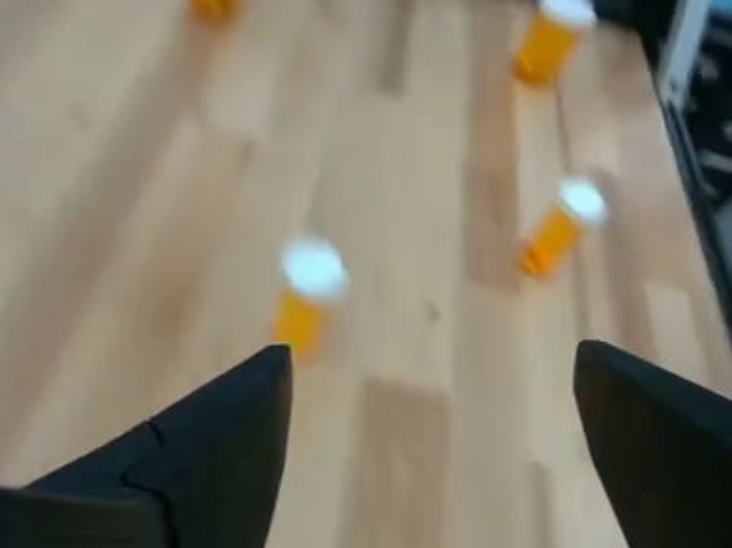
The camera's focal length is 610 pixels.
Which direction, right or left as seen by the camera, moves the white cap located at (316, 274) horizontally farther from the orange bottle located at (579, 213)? Left.
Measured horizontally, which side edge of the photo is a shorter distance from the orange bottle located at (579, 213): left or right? Right.
